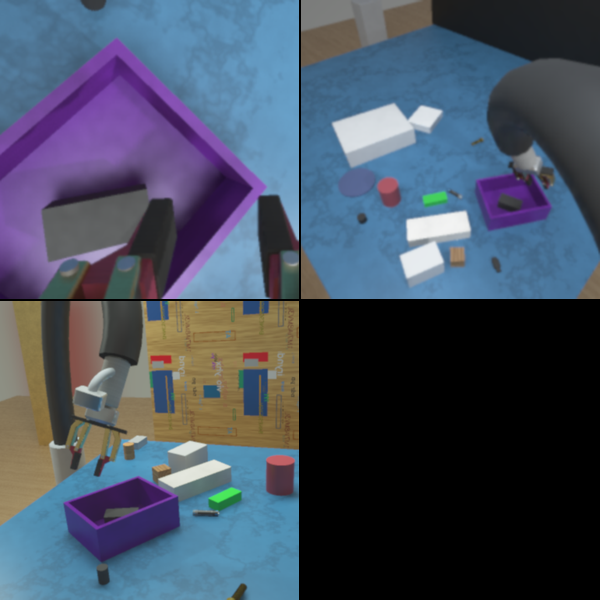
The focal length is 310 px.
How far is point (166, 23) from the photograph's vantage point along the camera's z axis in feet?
0.729

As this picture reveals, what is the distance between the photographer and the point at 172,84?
8.82 inches

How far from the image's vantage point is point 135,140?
0.221 metres

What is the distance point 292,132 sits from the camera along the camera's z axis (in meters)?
0.230

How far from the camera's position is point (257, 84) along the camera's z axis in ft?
0.746

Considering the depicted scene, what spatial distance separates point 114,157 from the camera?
8.69 inches

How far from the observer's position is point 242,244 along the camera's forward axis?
0.231 m

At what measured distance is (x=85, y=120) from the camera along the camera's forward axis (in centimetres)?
21.9
